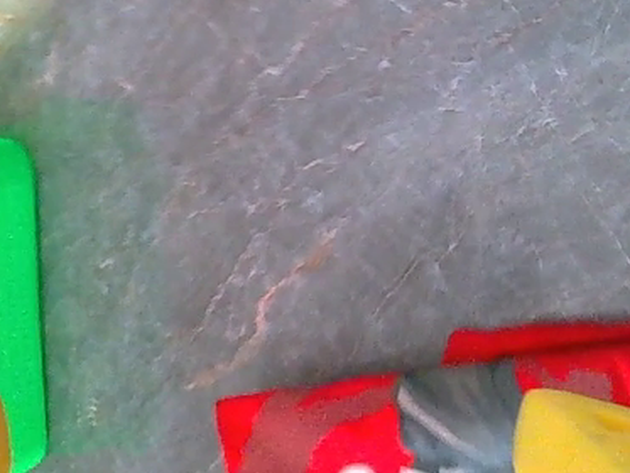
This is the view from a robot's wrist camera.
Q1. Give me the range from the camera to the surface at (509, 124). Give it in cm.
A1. Estimated at 27.5 cm.

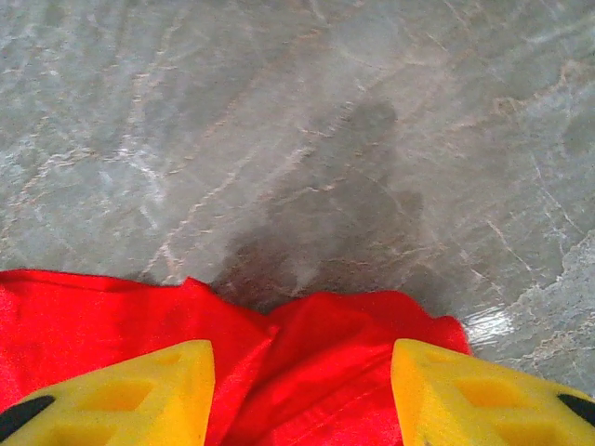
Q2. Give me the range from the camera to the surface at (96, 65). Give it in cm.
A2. Estimated at 14.4 cm.

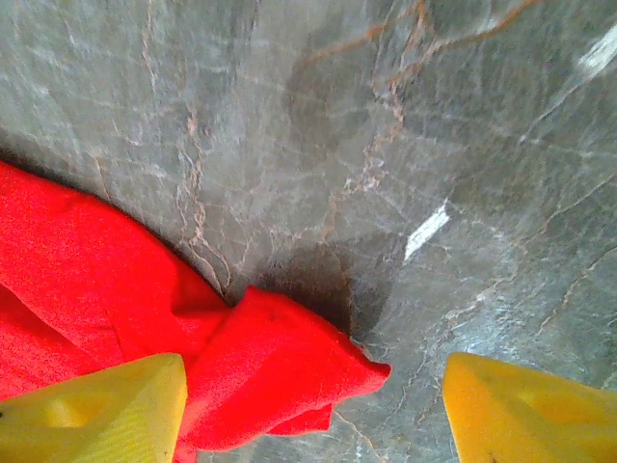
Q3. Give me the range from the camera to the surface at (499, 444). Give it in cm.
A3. Estimated at 6.7 cm.

